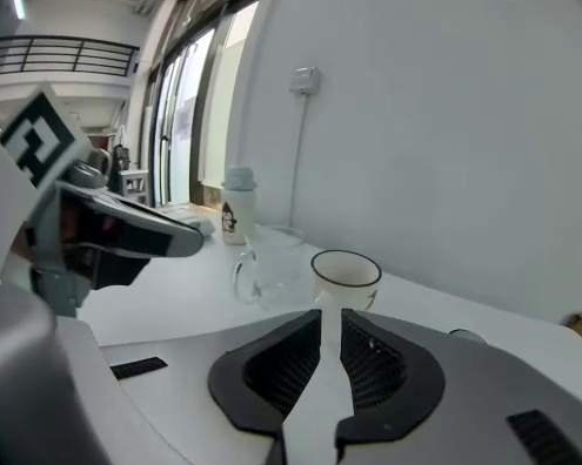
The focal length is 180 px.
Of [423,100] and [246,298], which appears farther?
[423,100]

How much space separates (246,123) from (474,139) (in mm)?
771

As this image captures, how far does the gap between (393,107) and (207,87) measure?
169.7 centimetres

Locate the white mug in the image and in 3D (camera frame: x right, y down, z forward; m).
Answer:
(347,276), at (0.066, 0.054, 0.201)

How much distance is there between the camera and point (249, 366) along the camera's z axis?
0.198 ft

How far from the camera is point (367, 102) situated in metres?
0.386

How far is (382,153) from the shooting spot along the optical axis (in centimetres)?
39.8

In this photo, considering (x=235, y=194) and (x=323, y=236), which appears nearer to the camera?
(x=235, y=194)

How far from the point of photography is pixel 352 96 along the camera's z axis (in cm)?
40.6

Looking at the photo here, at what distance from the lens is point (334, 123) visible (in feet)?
1.505

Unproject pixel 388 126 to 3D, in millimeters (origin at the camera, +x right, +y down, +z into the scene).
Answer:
(245, -279, 370)

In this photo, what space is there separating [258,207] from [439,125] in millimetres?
658

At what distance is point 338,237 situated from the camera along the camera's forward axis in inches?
20.81

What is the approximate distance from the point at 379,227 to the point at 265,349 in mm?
458

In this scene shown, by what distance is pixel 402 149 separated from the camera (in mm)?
365

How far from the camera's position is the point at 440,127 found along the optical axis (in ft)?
0.967

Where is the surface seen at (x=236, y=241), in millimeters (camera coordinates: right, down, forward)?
(-129, 21, 423)
